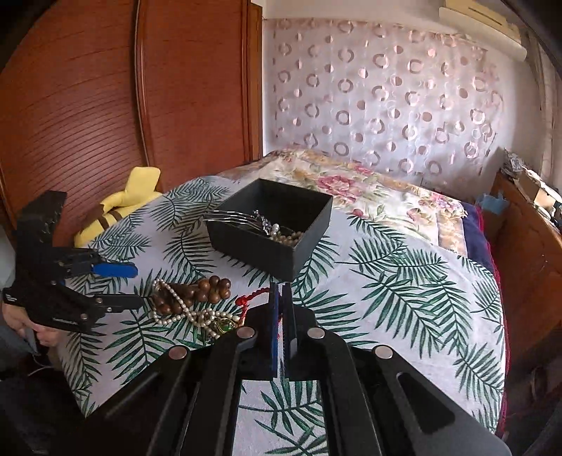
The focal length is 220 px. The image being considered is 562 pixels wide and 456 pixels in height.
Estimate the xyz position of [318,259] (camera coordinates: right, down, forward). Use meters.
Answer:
(0.050, 0.029, 0.280)

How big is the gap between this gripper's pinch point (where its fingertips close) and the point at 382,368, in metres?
0.080

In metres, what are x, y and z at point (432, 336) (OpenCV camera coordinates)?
(0.167, 0.110, 0.176)

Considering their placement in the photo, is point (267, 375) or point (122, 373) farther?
point (122, 373)

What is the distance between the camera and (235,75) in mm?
1004

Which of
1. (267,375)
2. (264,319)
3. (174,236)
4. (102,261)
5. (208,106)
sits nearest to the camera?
(267,375)

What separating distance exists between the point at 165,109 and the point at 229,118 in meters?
0.453

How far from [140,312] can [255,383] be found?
0.157m

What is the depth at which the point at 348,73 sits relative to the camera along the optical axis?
4.831 feet

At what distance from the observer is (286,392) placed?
150mm

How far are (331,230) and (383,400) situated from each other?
0.952ft

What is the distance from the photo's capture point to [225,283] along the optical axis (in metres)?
0.232

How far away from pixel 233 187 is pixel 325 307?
1.092ft

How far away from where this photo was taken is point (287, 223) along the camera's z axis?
34.0 cm

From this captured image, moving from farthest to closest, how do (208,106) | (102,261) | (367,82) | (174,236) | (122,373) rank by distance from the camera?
(367,82) > (208,106) > (174,236) > (102,261) > (122,373)

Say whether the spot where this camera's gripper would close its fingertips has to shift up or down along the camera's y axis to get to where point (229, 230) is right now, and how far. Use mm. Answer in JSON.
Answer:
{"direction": "up", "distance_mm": 43}

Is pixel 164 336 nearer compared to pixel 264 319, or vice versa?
pixel 264 319

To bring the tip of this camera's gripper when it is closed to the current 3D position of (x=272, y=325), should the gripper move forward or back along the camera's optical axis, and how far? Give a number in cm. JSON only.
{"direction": "back", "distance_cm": 4.4}

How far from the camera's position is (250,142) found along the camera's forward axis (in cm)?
138.5

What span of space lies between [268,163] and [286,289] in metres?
1.206

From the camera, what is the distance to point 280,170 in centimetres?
119.9

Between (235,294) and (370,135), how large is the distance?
1.999 meters

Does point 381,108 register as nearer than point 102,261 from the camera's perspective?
No

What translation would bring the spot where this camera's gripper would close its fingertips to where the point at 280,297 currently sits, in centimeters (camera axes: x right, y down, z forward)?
(-0.1, -0.5, -2.0)

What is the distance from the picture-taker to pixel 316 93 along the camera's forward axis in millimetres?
1734

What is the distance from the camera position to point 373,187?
1.119 m

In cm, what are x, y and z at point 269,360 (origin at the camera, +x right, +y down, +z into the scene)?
(-0.4, 4.6, 7.1)
